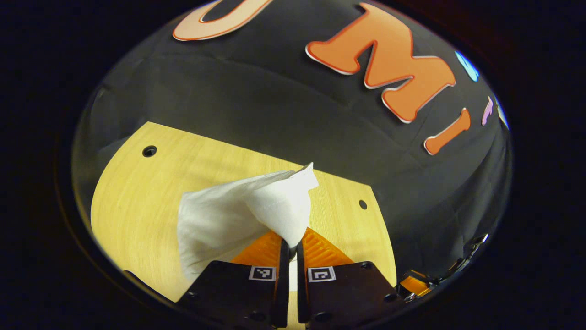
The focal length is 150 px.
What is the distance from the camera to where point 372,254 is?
1.486ft

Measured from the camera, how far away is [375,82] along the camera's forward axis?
0.825ft

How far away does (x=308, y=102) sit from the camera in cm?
34.4

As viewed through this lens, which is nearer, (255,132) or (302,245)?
(302,245)

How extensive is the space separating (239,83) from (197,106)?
177mm

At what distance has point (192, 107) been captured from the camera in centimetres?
35.9

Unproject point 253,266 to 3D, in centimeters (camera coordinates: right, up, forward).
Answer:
(-2.2, -6.4, 6.5)

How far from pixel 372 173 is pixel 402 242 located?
0.54 metres

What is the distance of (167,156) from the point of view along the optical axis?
0.37 meters

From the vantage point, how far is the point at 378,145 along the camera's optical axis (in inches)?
17.97

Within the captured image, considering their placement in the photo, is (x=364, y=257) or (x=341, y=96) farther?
(x=364, y=257)

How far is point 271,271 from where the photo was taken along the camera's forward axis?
6.1 centimetres

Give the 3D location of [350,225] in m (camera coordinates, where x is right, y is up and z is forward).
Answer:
(0.241, -0.266, 0.523)

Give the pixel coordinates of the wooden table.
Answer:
[137, 201]

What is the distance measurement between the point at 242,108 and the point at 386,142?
0.49m

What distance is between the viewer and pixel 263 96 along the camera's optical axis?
336 mm

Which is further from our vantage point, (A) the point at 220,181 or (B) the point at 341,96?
(A) the point at 220,181

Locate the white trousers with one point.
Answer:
(238, 215)

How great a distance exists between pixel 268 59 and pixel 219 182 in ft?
1.35
